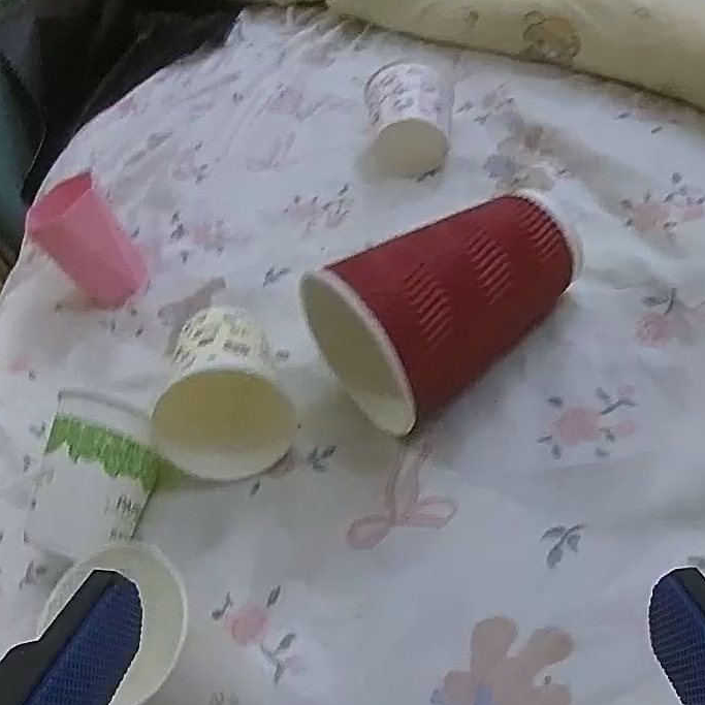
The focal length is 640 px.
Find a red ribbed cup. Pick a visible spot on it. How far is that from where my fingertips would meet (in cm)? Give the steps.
Where the fingertips would meet: pixel (399, 572), depth ≈ 12.9 cm
Red ribbed cup: pixel (411, 318), depth ≈ 26.4 cm
Ahead = object depth - fingertip depth = 26.4 - 12.9 = 13.5 cm
Right of the fingertips ≈ 0.6 cm
Down from the fingertips ≈ -6.9 cm
Total distance = √(ahead² + right² + down²) = √(13.5² + 0.6² + (-6.9)²) = 15.2 cm
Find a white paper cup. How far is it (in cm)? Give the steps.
Location: (222, 420)
Opposite edges: (171, 376), (296, 420)
Apparent size = √((296 - 171)² + (420 - 376)²) = 133 px
True size ≈ 6.4 cm
Distance from the camera = focal length × true size / apparent size = 640 × 6.4 / 133 = 30.8 cm
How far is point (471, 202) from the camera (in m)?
0.41
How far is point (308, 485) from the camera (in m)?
0.31
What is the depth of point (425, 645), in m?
0.24
